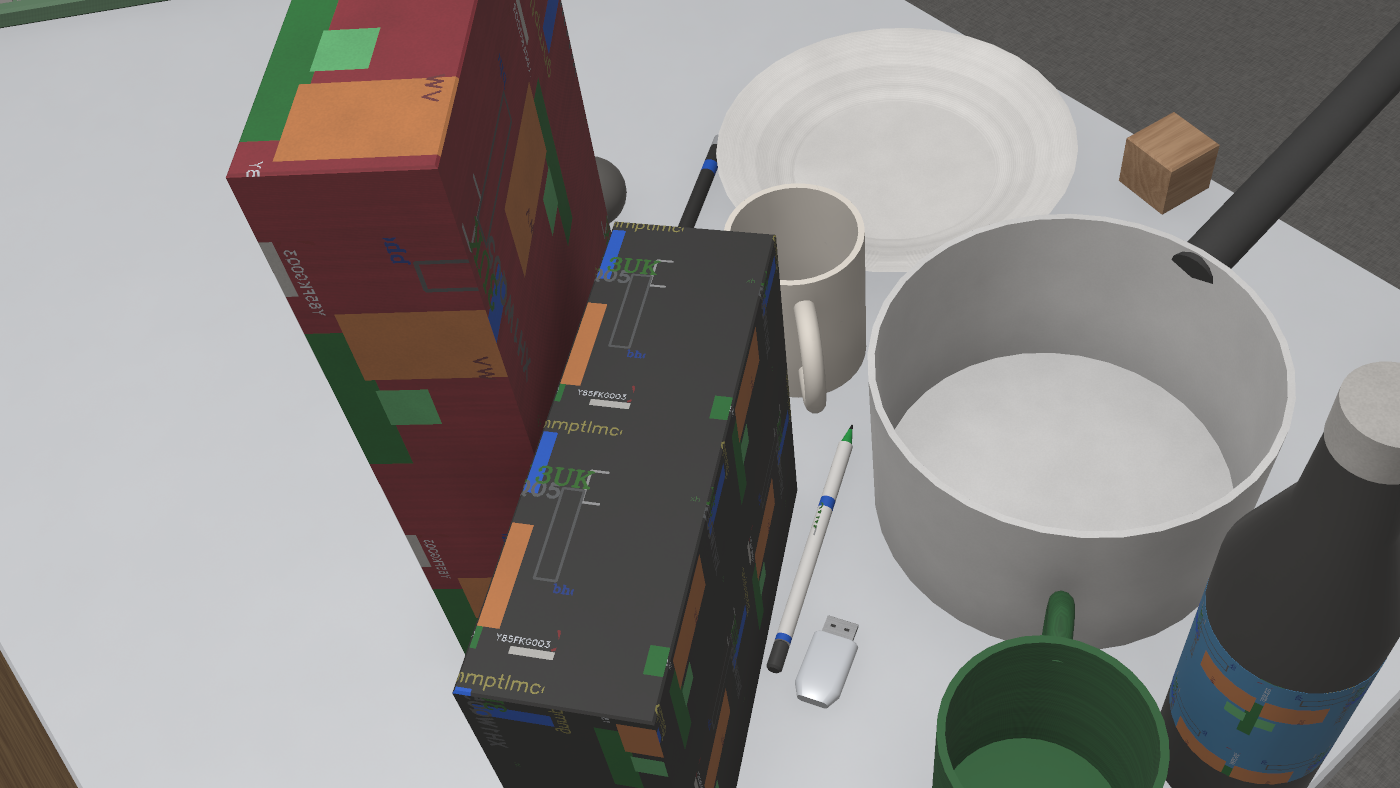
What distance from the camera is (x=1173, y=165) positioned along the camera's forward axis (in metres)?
0.720

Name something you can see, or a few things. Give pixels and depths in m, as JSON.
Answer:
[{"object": "block", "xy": [1168, 162], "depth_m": 0.722}]

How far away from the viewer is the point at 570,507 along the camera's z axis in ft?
1.500

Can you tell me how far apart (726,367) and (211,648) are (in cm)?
30.7

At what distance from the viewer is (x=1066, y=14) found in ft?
6.183

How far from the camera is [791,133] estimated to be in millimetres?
803

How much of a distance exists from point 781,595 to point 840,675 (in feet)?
0.168

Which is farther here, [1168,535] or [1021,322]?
[1021,322]

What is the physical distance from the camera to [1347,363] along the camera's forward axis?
673mm

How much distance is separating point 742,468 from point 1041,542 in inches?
4.72

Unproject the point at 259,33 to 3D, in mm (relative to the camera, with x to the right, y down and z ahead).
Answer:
(-293, -240, 927)

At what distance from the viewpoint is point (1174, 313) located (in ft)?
2.078

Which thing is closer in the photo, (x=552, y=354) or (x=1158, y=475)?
(x=552, y=354)

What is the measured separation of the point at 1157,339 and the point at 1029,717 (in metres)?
0.200

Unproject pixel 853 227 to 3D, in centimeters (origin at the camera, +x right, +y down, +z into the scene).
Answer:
(7.3, -7.9, 66.0)

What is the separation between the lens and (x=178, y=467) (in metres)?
0.707

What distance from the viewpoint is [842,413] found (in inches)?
26.99
